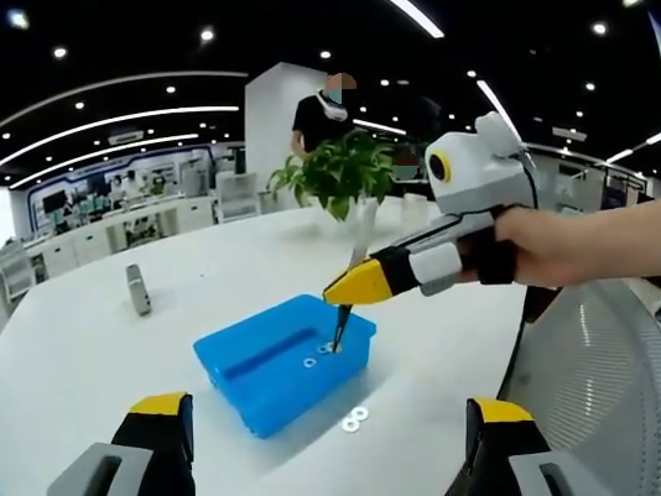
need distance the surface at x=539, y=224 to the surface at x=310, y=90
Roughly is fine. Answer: Just about 3457 mm.
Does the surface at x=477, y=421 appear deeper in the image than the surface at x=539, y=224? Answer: No
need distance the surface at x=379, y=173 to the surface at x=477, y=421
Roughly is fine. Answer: 730 mm
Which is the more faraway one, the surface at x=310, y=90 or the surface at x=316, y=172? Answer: The surface at x=310, y=90 lies farther out.
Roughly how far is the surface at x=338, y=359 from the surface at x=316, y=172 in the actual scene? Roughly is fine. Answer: Straight line: 613 mm.
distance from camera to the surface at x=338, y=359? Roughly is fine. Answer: 231 mm, roughly.
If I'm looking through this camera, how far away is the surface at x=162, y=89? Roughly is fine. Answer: About 3018 mm.
